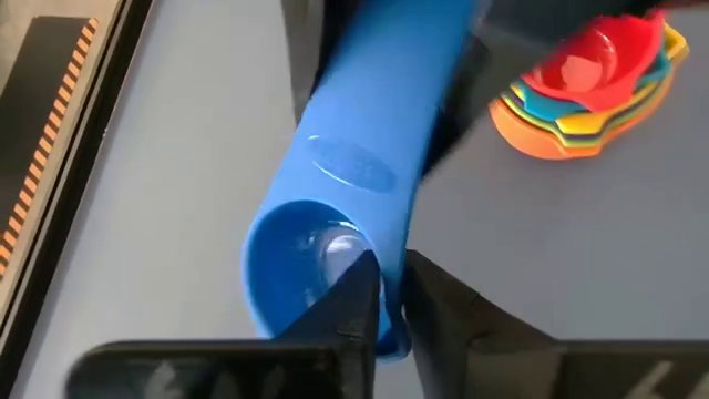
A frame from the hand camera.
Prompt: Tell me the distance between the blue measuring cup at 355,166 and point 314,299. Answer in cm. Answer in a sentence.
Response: The straight-line distance between the blue measuring cup at 355,166 and point 314,299 is 5 centimetres.

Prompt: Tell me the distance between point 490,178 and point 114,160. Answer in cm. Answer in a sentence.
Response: The straight-line distance between point 490,178 and point 114,160 is 34 centimetres.

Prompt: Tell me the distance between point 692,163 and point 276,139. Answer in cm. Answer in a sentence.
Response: The straight-line distance between point 692,163 and point 276,139 is 27 centimetres.

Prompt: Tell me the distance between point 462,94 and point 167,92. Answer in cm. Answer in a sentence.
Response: The straight-line distance between point 462,94 and point 167,92 is 33 centimetres.

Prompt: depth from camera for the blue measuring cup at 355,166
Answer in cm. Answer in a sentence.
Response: The distance from the camera to the blue measuring cup at 355,166 is 9 centimetres.

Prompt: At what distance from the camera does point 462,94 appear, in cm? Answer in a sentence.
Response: In this image, the depth of point 462,94 is roughly 8 centimetres.

